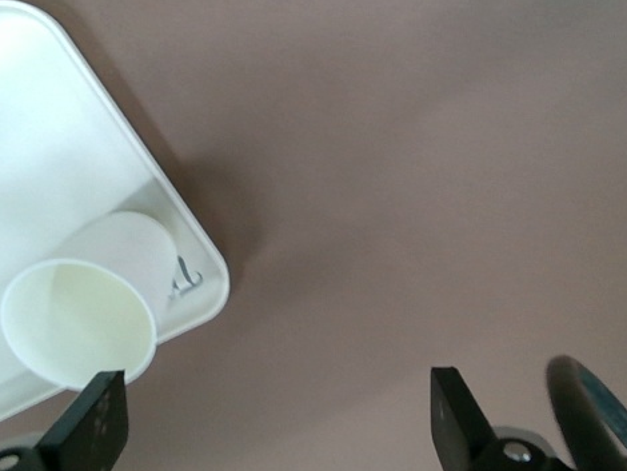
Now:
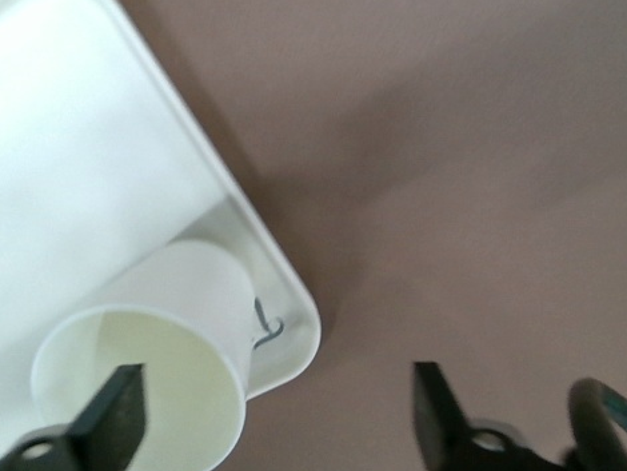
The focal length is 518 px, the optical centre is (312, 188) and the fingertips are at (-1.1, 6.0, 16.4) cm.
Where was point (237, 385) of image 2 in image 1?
[153, 327]
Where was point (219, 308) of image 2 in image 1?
[146, 268]
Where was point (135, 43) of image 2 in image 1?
[75, 59]
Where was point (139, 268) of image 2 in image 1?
[84, 232]
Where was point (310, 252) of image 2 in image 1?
[221, 221]
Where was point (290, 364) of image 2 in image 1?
[205, 309]
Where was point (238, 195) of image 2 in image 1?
[162, 177]
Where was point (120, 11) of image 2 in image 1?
[63, 34]
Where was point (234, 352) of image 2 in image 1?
[154, 302]
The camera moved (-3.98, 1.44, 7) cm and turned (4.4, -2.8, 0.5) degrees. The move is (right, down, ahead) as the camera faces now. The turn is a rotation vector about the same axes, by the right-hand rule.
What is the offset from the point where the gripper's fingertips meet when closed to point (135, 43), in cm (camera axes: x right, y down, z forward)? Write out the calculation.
In image 1: (75, 59)
Lens distortion: small
With the camera's turn undone = (75, 59) rotated by (-4.4, 2.8, -0.5) degrees = (107, 105)
Disparity in y = 105 − 43 = 62 px
Pixels from centre = 105 − 188 = -83 px
Depth = (focal length × move down − pixels from centre × move ahead) ÷ disparity = (518 × 1.44 − (-83) × 7) ÷ 62 = (745.92 − (-581)) ÷ 62 = 1326.92 ÷ 62 = 21.4 cm
Right of the camera = (x − centre x) × depth ÷ focal length = (135 − 312) × 21.4 ÷ 518 = -7.3 cm
Down from the camera = (y − centre y) × depth ÷ focal length = (43 − 188) × 21.4 ÷ 518 = -6.0 cm
Offset = (right, down, depth) − fingertips = (-7.3, -6.0, 21.4) − (-1.1, 6.0, 16.4) = (-6.2, -12.0, 5.0) cm
Between the fingers? no
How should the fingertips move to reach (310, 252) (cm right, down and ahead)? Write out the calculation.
In image 1: (221, 221)
Lens distortion: small
With the camera's turn undone = (221, 221) rotated by (-4.4, 2.8, -0.5) degrees = (247, 262)
Disparity in x = 247 − 310 = -63 px
Pixels from centre = 247 − 312 = -65 px
Depth = (focal length × move right − pixels from centre × move ahead) ÷ disparity = (518 × (-3.98) − (-65) × 7) ÷ (-63) = (-2061.64 − (-455)) ÷ (-63) = -1606.64 ÷ (-63) = 25.5 cm
Right of the camera = (x − centre x) × depth ÷ focal length = (310 − 312) × 25.5 ÷ 518 = -0.1 cm
Down from the camera = (y − centre y) × depth ÷ focal length = (252 − 188) × 25.5 ÷ 518 = 3.2 cm
Offset = (right, down, depth) − fingertips = (-0.1, 3.2, 25.5) − (-1.1, 6.0, 16.4) = (1.0, -2.8, 9.1) cm
Between the fingers? no
